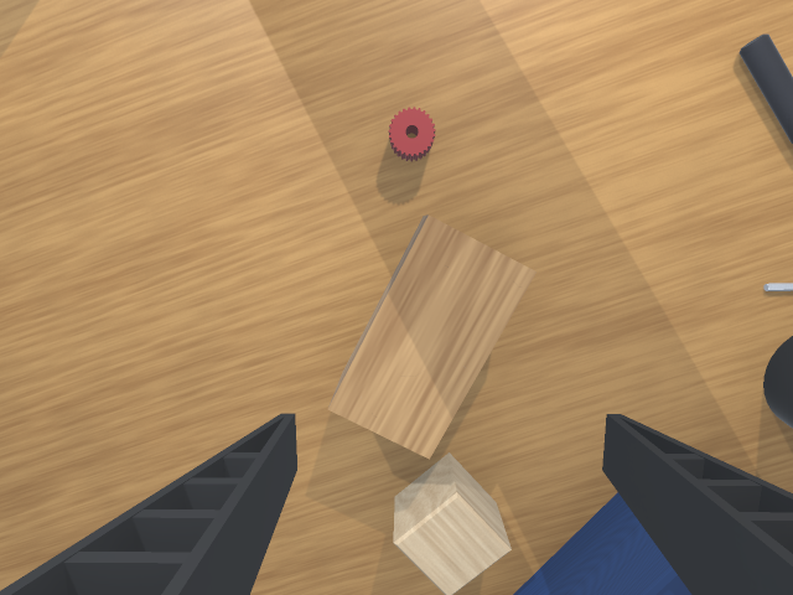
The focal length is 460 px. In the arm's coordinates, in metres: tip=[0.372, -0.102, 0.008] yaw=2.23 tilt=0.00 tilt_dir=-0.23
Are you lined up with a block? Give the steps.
Block: at (429, 336)
Where the gripper would land: (427, 334)
Offset right in the image ≈ 0.001 m
Offset up in the image ≈ -0.001 m
Image right, in the arm's axes = (cos(yaw), sin(yaw)) = (cos(2.23), sin(2.23)) = (-0.612, 0.790)
Image up, in the arm's axes = (-sin(yaw), cos(yaw)) = (-0.790, -0.612)
Move = offset right × image right + offset up × image up = 0.001 × (-0.612, 0.790) + (-0.001) × (-0.790, -0.612) = (0.000, 0.001) m
Target = tip + move = (0.372, -0.102) + (0.000, 0.001) = (0.372, -0.101) m
Length of the move = √(0.000² + 0.001²) = 0.001 m
Lined up (within 0.02 m)? 0.001 < 0.02, so yes
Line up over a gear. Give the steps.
Gear: at (411, 125)
Where the gripper would land: (427, 334)
Offset right in the image ≈ -0.005 m
Offset up in the image ≈ 0.088 m
Image right, in the arm's axes = (cos(yaw), sin(yaw)) = (cos(2.23), sin(2.23)) = (-0.612, 0.790)
Image up, in the arm's axes = (-sin(yaw), cos(yaw)) = (-0.790, -0.612)
Move = offset right × image right + offset up × image up = -0.005 × (-0.612, 0.790) + 0.088 × (-0.790, -0.612) = (-0.066, -0.058) m
Target = tip + move = (0.372, -0.102) + (-0.066, -0.058) = (0.306, -0.160) m
Length of the move = √((-0.066)² + (-0.058)²) = 0.088 m
Lined up already (within 0.02 m)? 0.088 ≥ 0.02, so no
